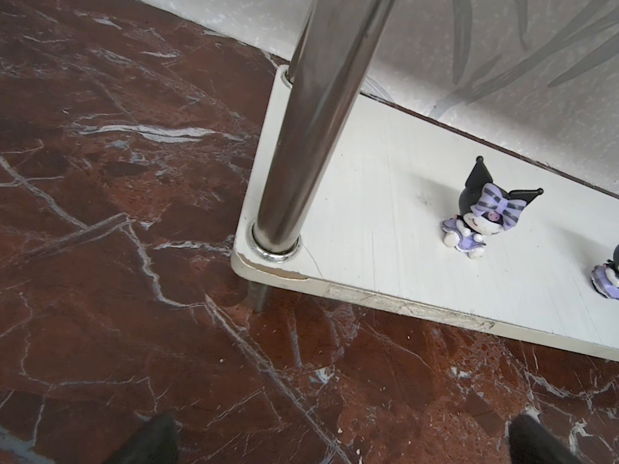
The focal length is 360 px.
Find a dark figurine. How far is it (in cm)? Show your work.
Location: (491, 208)
Edge pixels: (459, 198), (512, 227)
Apparent size = √((512 − 459)² + (227 − 198)²) = 60 px
True size ≈ 3.8 cm
Depth = focal length × true size ÷ apparent size = 360 × 3.8 ÷ 60 = 22.8 cm
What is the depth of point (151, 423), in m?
0.088
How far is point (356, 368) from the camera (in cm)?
24.9
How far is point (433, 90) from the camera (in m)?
0.519
